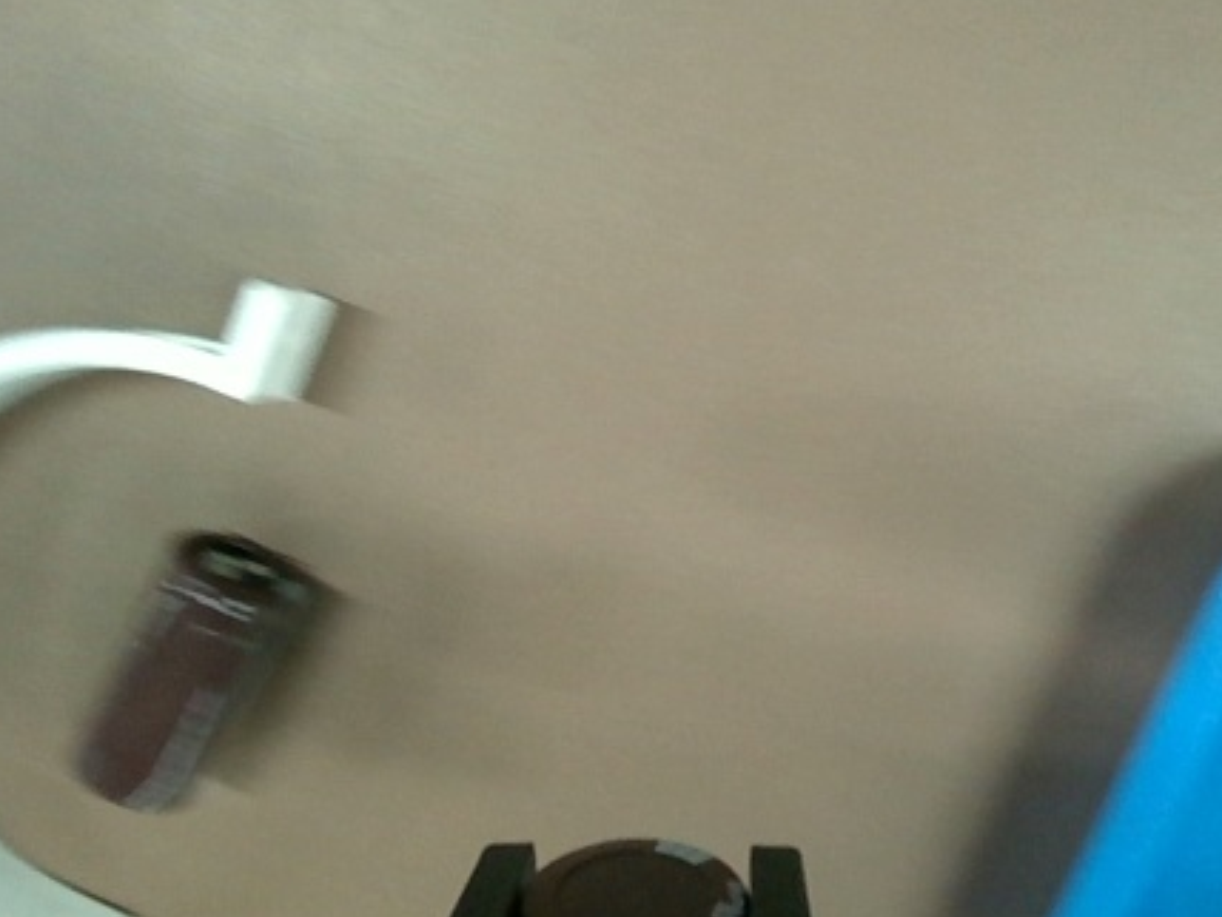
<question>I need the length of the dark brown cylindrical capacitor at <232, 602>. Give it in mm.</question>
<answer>About 66 mm.</answer>
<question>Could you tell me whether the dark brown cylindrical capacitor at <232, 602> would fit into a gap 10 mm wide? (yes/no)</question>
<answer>No.</answer>
